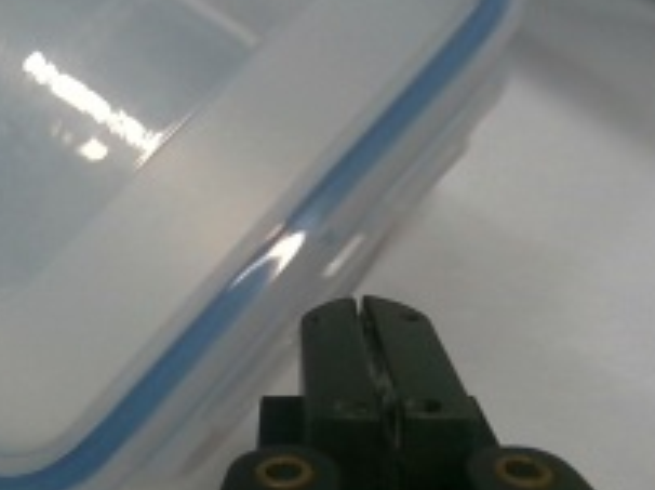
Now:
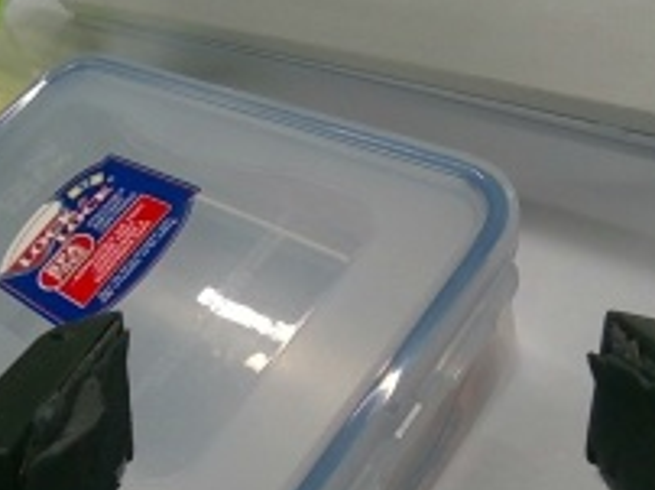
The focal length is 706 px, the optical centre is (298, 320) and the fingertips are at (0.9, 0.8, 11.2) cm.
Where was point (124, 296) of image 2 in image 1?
out of view
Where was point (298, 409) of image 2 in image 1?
[171, 241]
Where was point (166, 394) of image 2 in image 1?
out of view
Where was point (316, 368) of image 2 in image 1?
[196, 190]
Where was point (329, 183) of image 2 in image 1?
out of view
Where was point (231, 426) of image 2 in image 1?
[77, 246]
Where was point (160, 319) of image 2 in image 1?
out of view
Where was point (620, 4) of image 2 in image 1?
out of view
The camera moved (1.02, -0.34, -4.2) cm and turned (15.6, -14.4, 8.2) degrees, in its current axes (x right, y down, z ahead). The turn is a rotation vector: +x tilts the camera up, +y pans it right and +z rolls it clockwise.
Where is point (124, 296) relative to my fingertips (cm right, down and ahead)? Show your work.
In image 1: out of view, so can't triangulate
Depth by eye ~ 17.5 cm
Right of the camera = (x - centre x) * depth / focal length = (124 - 298) * 17.5 / 706 = -4.3 cm
Down from the camera = (y - centre y) * depth / focal length = (296 - 320) * 17.5 / 706 = -0.6 cm
From the fingertips = (right, down, depth) - fingertips = (-4.3, -0.6, 17.5) - (0.9, 0.8, 11.2) = (-5.2, -1.4, 6.3) cm
Would the fingertips close on that exact spot? no
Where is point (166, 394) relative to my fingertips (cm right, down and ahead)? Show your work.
In image 1: out of view, so can't triangulate
Depth by eye ~ 15.5 cm
Right of the camera = (x - centre x) * depth / focal length = (166 - 298) * 15.5 / 706 = -2.9 cm
Down from the camera = (y - centre y) * depth / focal length = (394 - 320) * 15.5 / 706 = 1.6 cm
From the fingertips = (right, down, depth) - fingertips = (-2.9, 1.6, 15.5) - (0.9, 0.8, 11.2) = (-3.8, 0.8, 4.3) cm
Would the fingertips close on that exact spot? no
